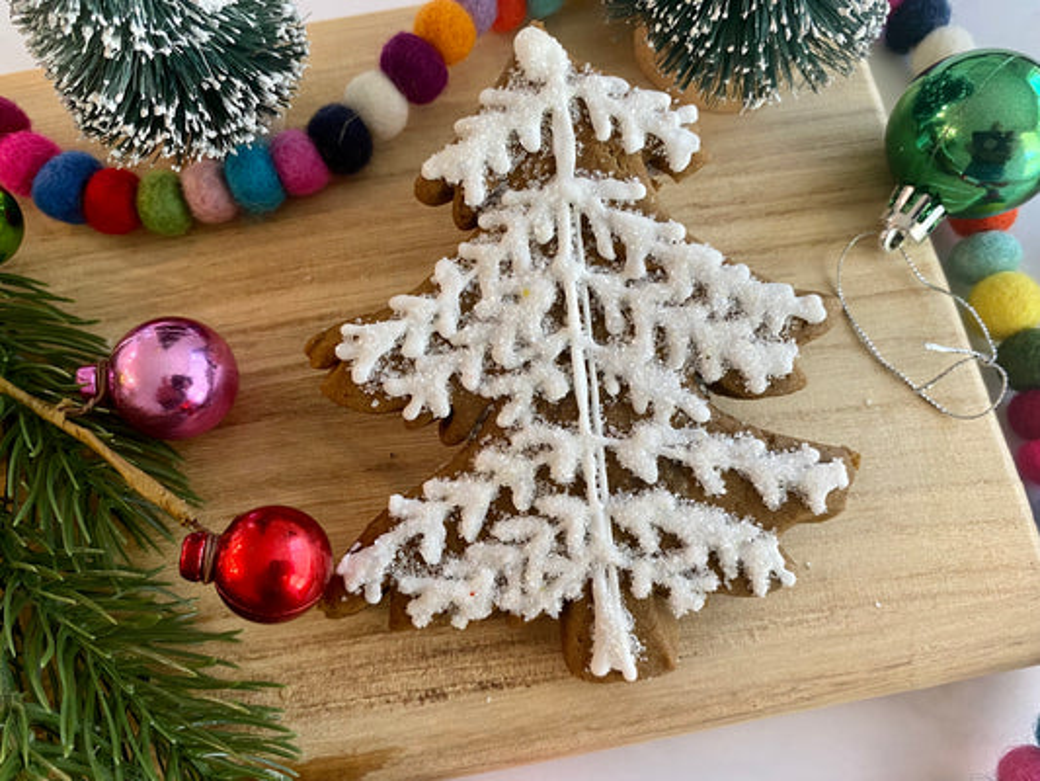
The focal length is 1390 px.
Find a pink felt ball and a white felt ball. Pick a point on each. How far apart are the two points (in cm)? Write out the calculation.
Pink felt ball: pixel (299, 163), depth ≈ 26.9 cm
White felt ball: pixel (377, 104), depth ≈ 27.3 cm
Gap in the image plane ≈ 1.9 cm
Depth gap = 27.3 - 26.9 = 0.4 cm
Distance = √(gap in the image plane² + depth gap²) = √(1.9² + 0.4²) = 1.9 cm
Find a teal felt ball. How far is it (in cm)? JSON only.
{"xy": [984, 256], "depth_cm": 27.5}
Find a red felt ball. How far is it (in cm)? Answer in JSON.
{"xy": [984, 223], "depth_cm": 28.1}
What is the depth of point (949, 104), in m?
0.260
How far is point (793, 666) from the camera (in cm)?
24.5
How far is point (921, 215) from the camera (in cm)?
26.5
